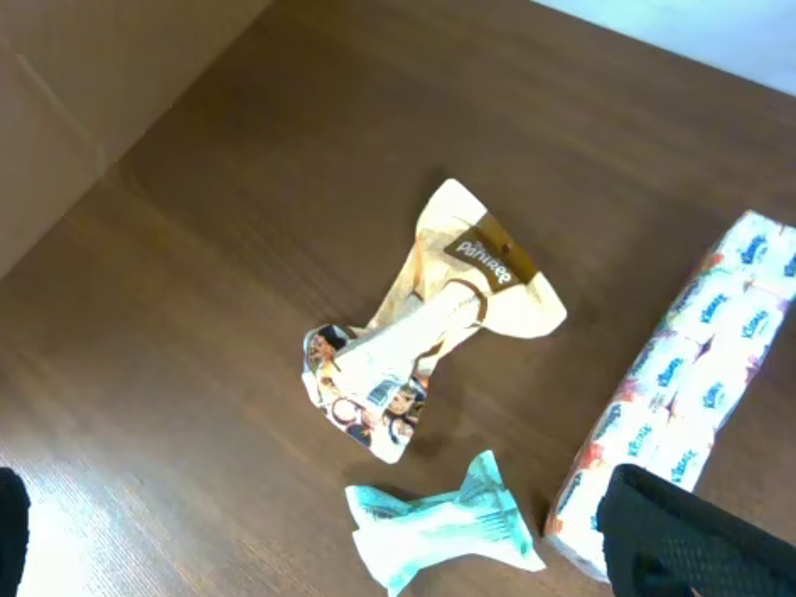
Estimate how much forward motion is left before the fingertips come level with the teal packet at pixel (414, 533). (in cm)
19.5
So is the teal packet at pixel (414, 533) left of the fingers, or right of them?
right
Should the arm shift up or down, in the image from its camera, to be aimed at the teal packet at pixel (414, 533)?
down
